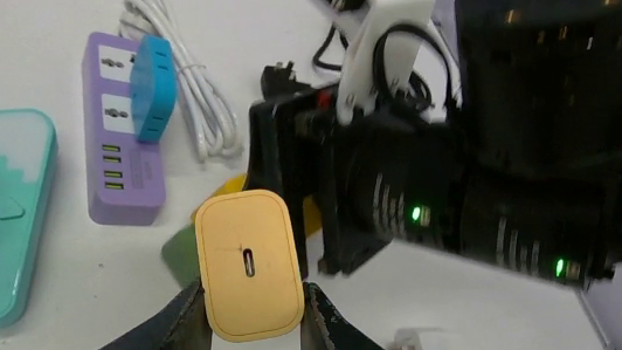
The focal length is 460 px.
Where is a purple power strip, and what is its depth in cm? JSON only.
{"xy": [124, 166], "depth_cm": 32.6}
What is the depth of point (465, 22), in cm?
13.3
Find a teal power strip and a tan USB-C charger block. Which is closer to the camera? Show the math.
Teal power strip: pixel (5, 149), depth ≈ 27.5 cm
Tan USB-C charger block: pixel (254, 301), depth ≈ 12.5 cm
Comparison: 12.5 < 27.5
Closer to the camera: tan USB-C charger block
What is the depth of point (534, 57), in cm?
12.5
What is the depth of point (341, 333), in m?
0.098
